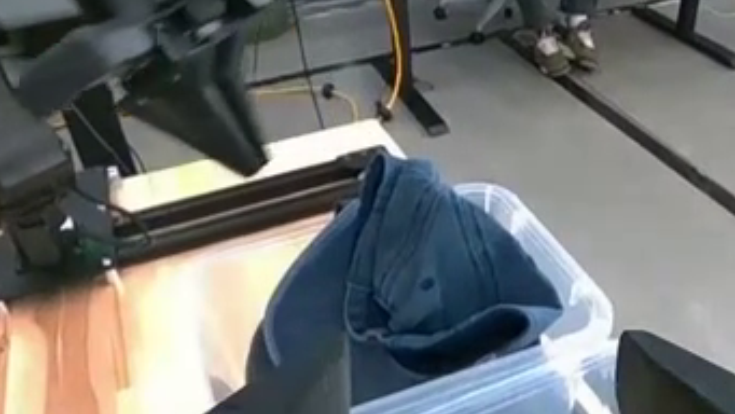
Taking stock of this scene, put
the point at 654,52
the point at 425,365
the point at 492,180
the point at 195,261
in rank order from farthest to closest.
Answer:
1. the point at 654,52
2. the point at 492,180
3. the point at 195,261
4. the point at 425,365

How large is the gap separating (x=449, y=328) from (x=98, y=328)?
40.2 centimetres

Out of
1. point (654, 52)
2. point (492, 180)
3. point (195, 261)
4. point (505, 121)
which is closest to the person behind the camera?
point (195, 261)

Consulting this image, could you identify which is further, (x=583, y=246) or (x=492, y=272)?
(x=583, y=246)

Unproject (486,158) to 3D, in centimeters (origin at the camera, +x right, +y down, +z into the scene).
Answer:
(44.8, -17.9, 258.6)

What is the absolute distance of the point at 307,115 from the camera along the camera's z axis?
3002mm

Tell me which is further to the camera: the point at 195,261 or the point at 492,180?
the point at 492,180

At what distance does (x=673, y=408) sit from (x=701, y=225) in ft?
7.494

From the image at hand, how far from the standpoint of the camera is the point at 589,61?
320.6 centimetres

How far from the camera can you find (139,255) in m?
0.764

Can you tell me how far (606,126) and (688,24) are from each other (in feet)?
3.418

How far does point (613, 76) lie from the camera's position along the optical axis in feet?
10.123

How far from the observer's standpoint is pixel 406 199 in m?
0.461

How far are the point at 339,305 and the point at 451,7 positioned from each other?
3.379m

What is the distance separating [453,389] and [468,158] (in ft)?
7.392

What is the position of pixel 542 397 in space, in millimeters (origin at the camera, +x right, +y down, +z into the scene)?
(110, 120, 425)

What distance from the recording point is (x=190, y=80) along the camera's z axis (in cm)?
36.8

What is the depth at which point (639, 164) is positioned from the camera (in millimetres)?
2466

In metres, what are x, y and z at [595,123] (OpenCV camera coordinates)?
(0.919, -0.332, 2.741)

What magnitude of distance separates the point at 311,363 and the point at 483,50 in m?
3.505

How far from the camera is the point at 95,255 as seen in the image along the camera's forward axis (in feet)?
2.434

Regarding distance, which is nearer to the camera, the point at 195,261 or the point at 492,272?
the point at 492,272

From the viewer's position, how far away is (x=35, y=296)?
0.735 metres
